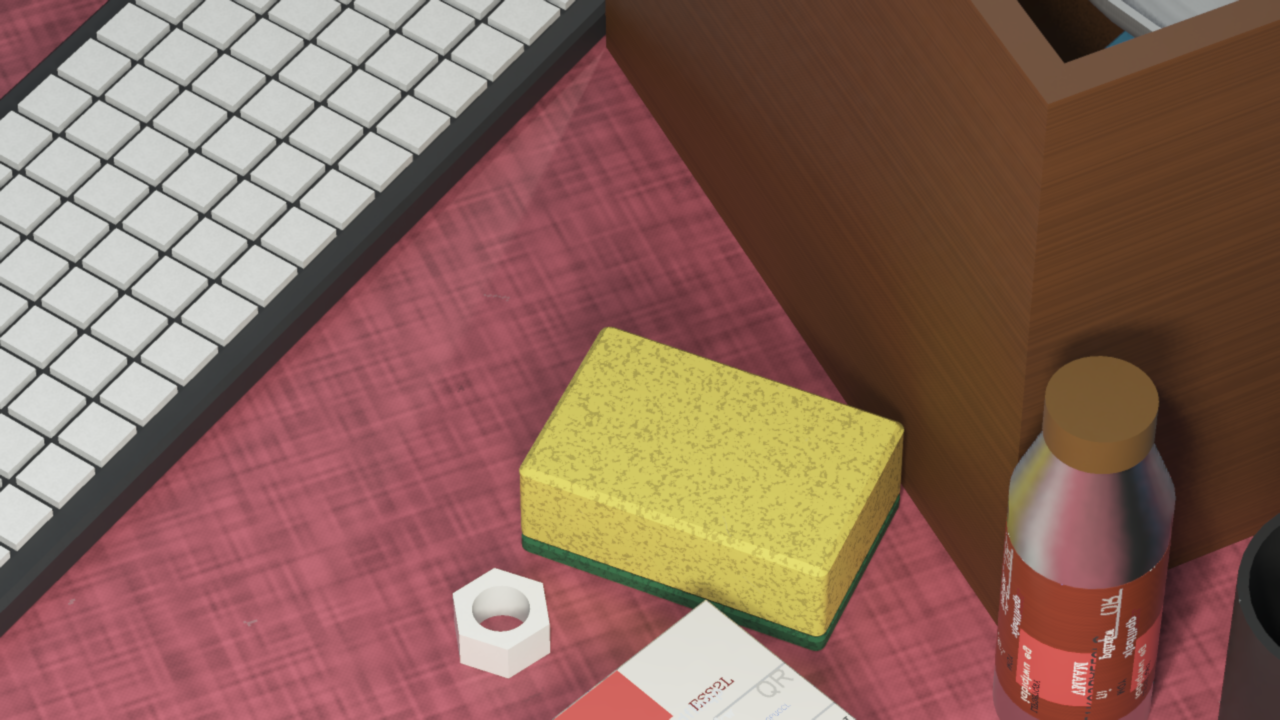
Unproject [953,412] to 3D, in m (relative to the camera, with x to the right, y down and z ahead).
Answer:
(0.088, 0.015, 1.477)

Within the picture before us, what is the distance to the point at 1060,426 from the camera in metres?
1.383

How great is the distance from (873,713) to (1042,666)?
0.061m

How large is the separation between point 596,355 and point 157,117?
0.583 feet

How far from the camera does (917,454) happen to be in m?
1.517

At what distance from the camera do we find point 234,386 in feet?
5.087

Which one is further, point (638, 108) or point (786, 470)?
point (638, 108)

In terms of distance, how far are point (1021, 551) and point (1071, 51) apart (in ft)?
0.902

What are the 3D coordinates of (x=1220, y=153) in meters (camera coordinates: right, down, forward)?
(0.153, -0.054, 1.385)

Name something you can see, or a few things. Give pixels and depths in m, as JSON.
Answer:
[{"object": "nut", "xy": [497, 601], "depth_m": 1.502}]

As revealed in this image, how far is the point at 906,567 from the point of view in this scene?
4.981 ft

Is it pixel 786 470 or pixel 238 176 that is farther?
pixel 238 176

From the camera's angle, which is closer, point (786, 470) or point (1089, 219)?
point (1089, 219)

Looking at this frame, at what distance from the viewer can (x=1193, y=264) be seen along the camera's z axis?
1.415 meters

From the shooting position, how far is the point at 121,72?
162.6 centimetres

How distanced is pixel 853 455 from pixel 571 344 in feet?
0.380

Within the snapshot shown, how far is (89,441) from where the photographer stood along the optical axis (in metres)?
1.527

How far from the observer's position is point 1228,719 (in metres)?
1.400
